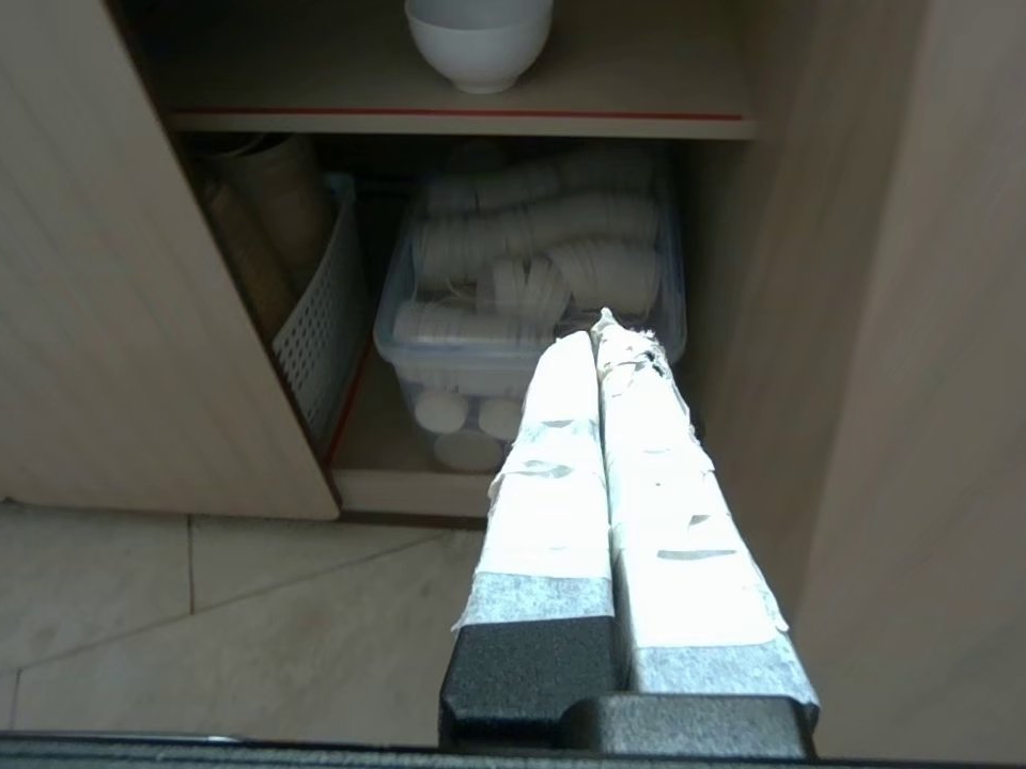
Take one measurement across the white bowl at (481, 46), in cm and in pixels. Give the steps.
True span ≈ 9.7 cm
Edge pixels: (418, 46), (542, 46)
Span in pixels = 542 − 418 = 124 px
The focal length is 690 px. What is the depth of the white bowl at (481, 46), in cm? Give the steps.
Distance from the camera = focal length × true span / span in pixels = 690 × 9.7 / 124 = 54.0 cm
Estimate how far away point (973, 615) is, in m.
0.27
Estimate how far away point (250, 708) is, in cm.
74.3
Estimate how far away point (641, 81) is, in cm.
57.1
